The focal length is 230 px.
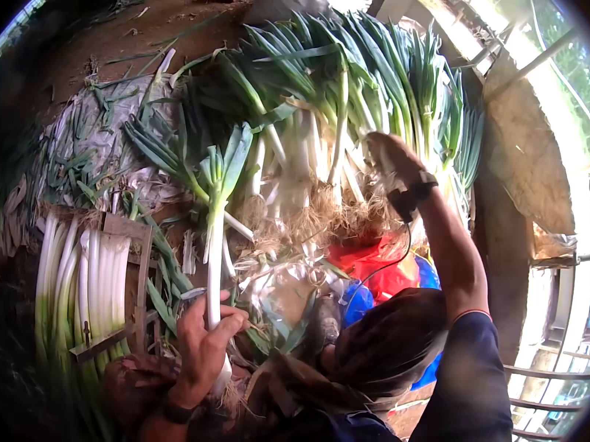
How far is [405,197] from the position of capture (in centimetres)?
39.1

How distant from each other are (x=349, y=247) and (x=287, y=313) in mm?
298

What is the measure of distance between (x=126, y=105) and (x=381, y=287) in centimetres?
132.0

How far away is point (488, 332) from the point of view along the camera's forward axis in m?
0.175

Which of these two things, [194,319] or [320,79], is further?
[320,79]

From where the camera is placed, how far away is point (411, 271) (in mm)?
662

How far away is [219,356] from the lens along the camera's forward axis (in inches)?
8.85

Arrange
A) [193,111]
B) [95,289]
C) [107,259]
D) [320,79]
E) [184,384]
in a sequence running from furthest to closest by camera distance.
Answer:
[193,111]
[320,79]
[107,259]
[95,289]
[184,384]

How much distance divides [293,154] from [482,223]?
101.3 cm

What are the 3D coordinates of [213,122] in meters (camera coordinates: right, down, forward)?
(-0.279, -0.343, 0.698)

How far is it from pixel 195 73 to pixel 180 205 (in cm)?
62.8

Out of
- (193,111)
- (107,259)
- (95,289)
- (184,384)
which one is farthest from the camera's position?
(193,111)

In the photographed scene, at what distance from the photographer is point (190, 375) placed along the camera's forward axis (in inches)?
8.19

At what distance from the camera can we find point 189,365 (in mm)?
213

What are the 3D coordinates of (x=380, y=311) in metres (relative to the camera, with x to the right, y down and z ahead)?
(0.149, 0.156, 0.351)

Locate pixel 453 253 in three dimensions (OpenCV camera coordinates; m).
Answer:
(0.241, 0.048, 0.281)

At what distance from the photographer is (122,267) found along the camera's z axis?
1.449 feet

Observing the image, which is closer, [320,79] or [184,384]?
[184,384]

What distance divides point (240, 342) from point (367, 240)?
522mm

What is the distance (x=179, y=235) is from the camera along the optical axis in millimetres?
690

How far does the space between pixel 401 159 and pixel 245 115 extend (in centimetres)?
49.9

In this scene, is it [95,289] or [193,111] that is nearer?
[95,289]

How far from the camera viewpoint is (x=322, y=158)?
62.3 cm
